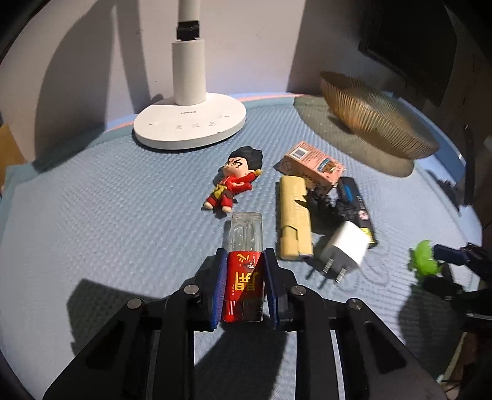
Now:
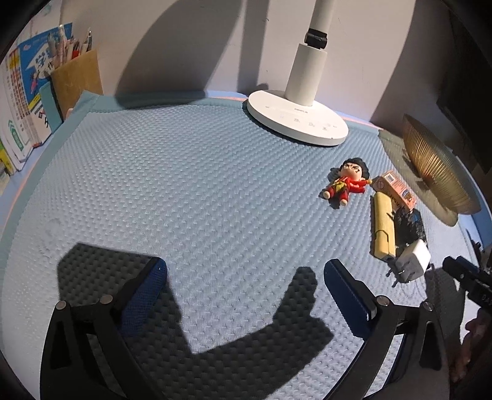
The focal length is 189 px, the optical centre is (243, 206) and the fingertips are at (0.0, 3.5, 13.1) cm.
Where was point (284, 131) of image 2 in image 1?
[165, 146]
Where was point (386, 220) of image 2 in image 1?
[295, 209]
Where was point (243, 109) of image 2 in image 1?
[132, 134]
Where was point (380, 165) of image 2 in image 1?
[294, 138]
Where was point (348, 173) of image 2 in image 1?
[229, 171]
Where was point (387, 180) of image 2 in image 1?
[294, 158]
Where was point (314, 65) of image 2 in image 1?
[192, 58]
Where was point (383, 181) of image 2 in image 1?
[289, 159]
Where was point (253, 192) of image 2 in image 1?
[132, 229]
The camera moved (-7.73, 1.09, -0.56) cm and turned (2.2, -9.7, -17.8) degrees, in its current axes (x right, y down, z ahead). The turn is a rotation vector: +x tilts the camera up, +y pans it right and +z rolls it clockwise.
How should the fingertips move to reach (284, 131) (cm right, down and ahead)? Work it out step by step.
Same point in image 1: (165, 146)
Lens distortion: too large to triangulate
Depth: about 20.5 cm
Right of the camera: about 4.7 cm
Down from the camera: about -8.7 cm
Offset = (right, down, depth) - fingertips = (4.7, -8.7, 20.5) - (0.0, 3.5, 13.1) = (4.7, -12.2, 7.4) cm
Between the fingers? no
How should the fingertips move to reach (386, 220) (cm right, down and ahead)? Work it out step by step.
Same point in image 1: (295, 209)
Lens distortion: too large to triangulate
Depth: about 14.4 cm
Right of the camera: about 13.8 cm
Down from the camera: about 1.4 cm
Offset = (right, down, depth) - fingertips = (13.8, 1.4, 14.4) - (0.0, 3.5, 13.1) = (13.8, -2.1, 1.3) cm
Between the fingers? no
